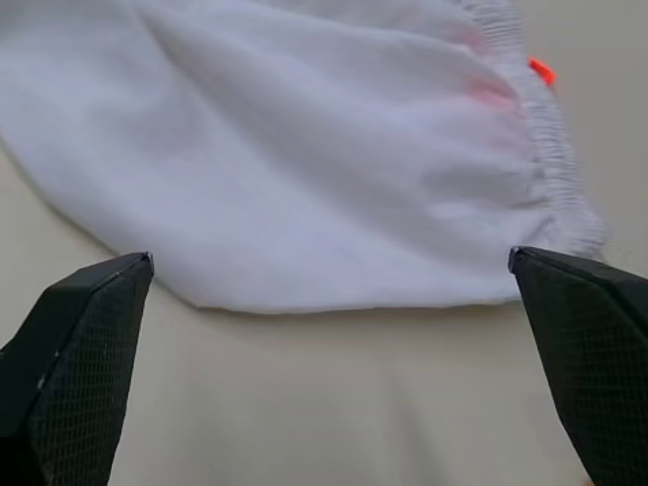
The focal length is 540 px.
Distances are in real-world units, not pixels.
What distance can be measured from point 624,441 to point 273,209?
0.167 m

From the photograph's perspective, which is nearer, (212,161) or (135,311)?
(135,311)

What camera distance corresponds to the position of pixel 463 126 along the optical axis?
26.6 cm

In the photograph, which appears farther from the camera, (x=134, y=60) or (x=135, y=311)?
(x=134, y=60)

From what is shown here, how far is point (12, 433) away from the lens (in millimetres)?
53

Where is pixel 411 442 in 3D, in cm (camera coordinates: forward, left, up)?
(21.0, -3.3, -7.5)

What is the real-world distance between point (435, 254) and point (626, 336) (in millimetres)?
166

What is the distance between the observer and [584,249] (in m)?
0.260

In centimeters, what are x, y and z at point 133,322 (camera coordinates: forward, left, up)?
(8.9, 3.2, -1.3)

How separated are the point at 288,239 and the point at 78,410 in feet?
0.519

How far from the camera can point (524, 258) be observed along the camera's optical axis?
0.101 meters

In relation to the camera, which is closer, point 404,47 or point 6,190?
point 6,190

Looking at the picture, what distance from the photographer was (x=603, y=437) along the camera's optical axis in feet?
0.255

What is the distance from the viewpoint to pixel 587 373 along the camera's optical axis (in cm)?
8.1

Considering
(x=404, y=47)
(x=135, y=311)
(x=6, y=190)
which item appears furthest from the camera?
(x=404, y=47)

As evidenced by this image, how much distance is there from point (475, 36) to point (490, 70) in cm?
2.8

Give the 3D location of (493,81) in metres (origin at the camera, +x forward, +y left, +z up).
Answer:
(0.283, -0.088, 0.085)

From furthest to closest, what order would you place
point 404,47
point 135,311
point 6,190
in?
point 404,47 > point 6,190 > point 135,311

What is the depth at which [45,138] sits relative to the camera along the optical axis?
0.209 m

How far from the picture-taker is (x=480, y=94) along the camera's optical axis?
281mm

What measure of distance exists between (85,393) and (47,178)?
16.4 cm

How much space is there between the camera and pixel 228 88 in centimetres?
24.1

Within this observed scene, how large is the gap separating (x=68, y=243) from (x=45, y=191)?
0.024 meters
